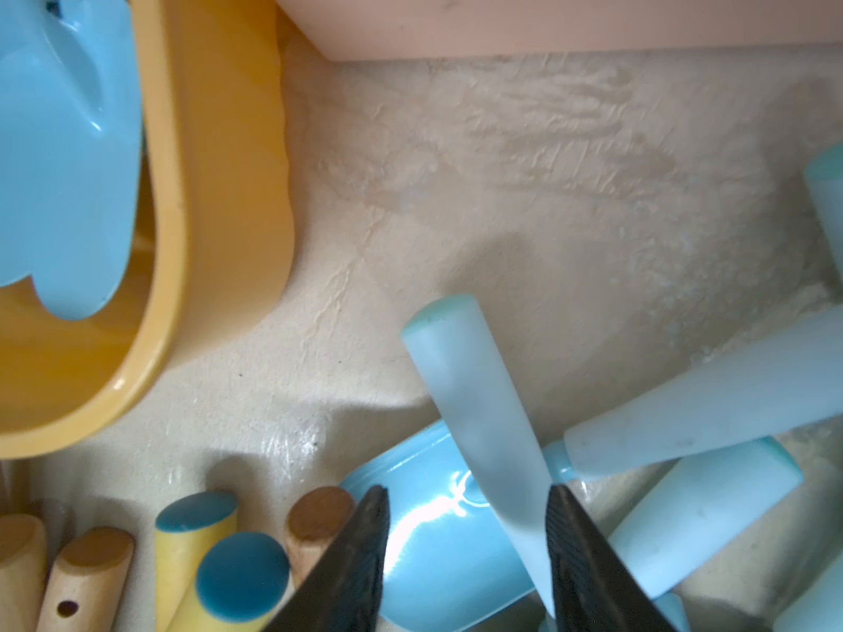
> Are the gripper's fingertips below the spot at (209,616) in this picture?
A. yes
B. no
B. no
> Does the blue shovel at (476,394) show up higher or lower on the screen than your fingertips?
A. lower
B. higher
B. higher
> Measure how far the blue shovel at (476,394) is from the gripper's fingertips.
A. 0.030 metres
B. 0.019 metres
A. 0.030 metres
